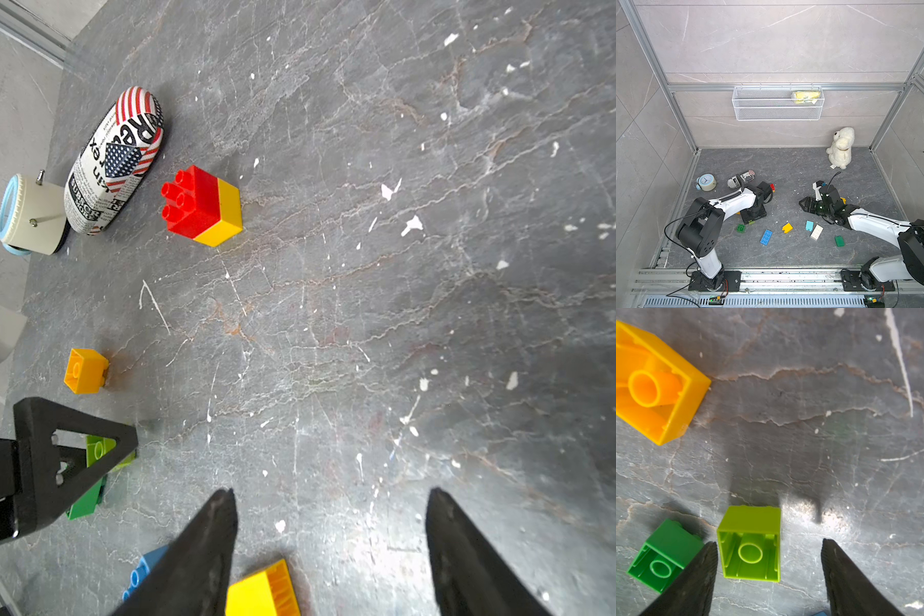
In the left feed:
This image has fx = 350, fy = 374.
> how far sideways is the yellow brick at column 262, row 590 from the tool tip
About 3.7 cm left.
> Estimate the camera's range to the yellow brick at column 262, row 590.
Maybe 17.6 cm.
